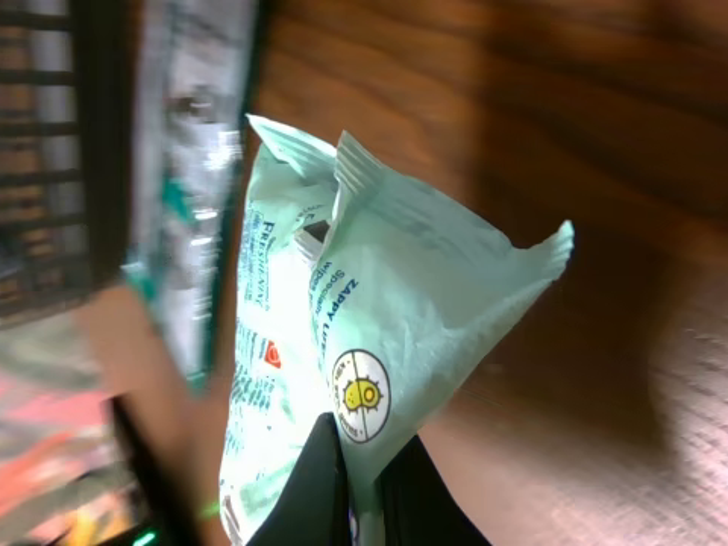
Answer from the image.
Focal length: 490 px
Out of the surface at x=392, y=357 and the surface at x=140, y=358, closest to the camera is the surface at x=392, y=357.
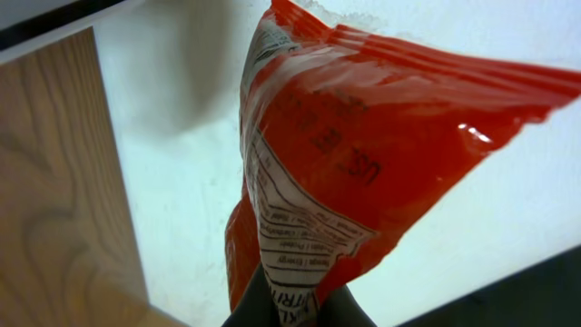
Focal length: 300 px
Out of the surface at x=192, y=97 and the surface at x=408, y=132, closest to the camera is the surface at x=408, y=132.
